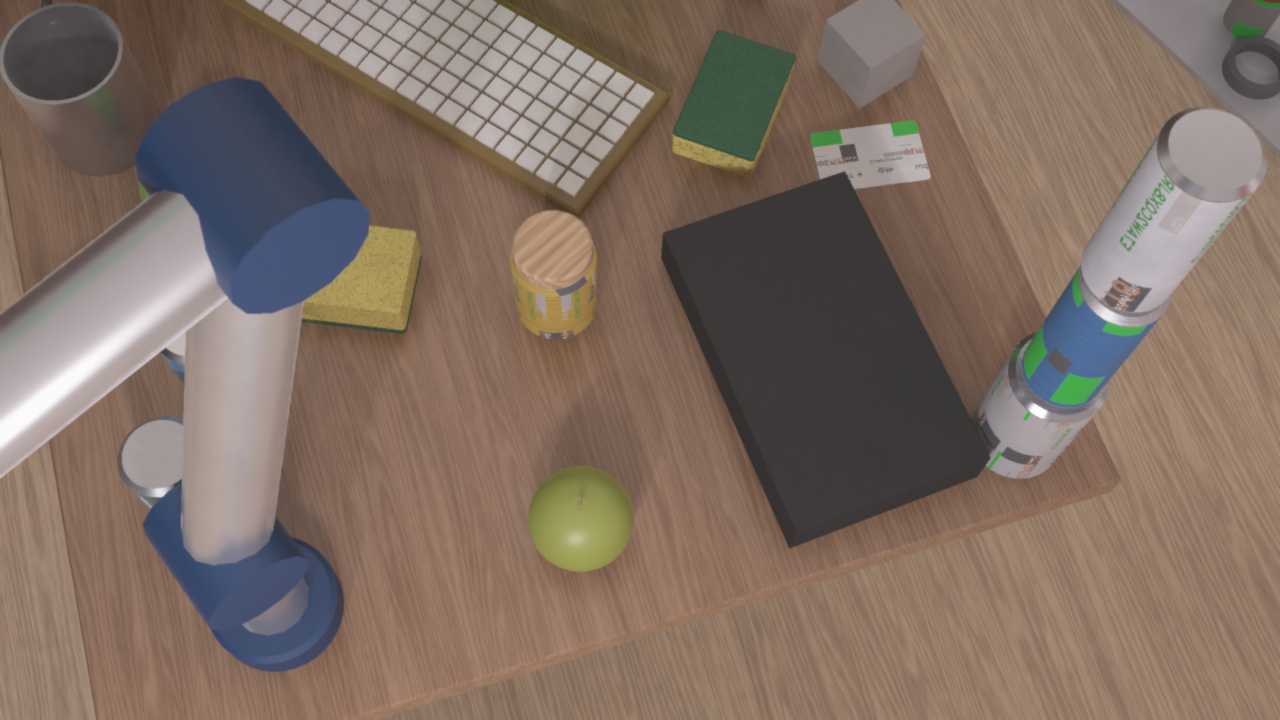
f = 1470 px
- how far is it the can at [1082, 345] to point [339, 41]
- 633 millimetres
- I want the one farther from the camera, the mug at [70, 68] or the can at [1082, 345].
- the mug
- need distance the mug at [70, 68] to the box at [821, 358]
- 618 millimetres
- Checking: how far is the card at [872, 154] from my camera right now?
- 1152 millimetres
- What's the distance from my viewpoint to point [715, 247]?
- 1070 millimetres
- What's the distance to point [339, 41] from the camera position?
- 1166 millimetres
- Camera distance of the box at [821, 358]?
- 1038 millimetres
- How far back from the lens is point [1046, 46]?
- 2292 millimetres
